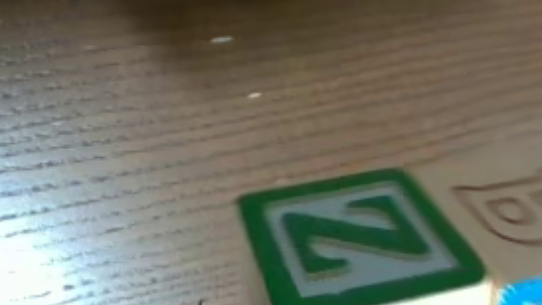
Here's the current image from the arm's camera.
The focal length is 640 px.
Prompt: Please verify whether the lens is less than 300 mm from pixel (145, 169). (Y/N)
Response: Y.

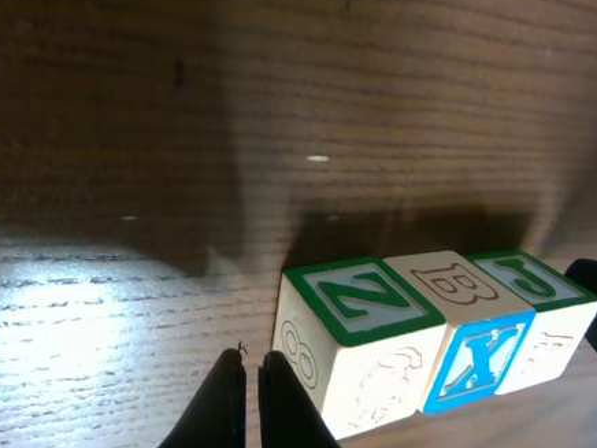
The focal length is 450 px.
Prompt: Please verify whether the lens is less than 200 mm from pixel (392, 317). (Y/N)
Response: Y.

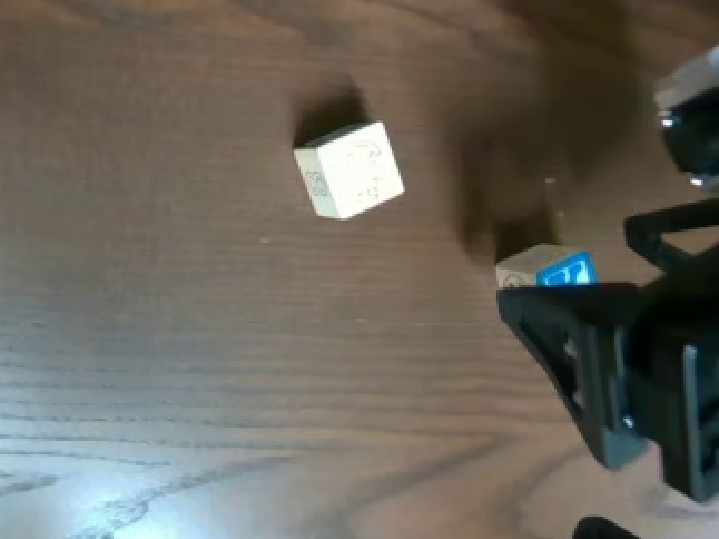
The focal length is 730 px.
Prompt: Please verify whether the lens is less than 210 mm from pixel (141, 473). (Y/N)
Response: N.

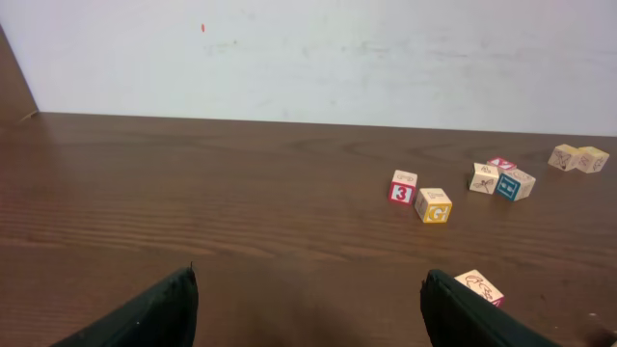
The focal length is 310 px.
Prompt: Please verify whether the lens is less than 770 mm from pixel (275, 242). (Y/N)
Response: Y.

